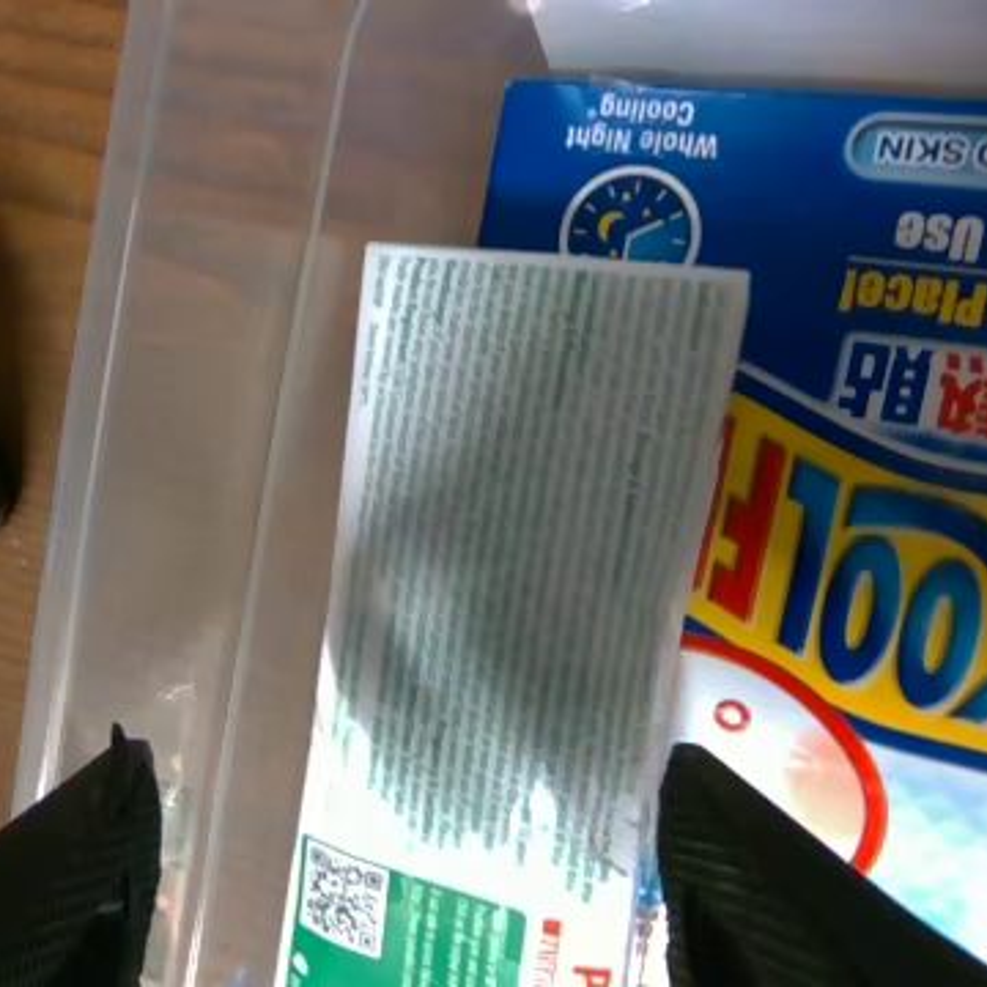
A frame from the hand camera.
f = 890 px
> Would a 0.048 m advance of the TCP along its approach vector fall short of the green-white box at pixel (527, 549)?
No.
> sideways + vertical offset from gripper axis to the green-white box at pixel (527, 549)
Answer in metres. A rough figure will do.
Right 0.01 m; up 0.02 m.
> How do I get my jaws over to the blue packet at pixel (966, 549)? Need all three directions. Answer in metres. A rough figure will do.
Right 0.08 m; up 0.01 m; forward 0.03 m.
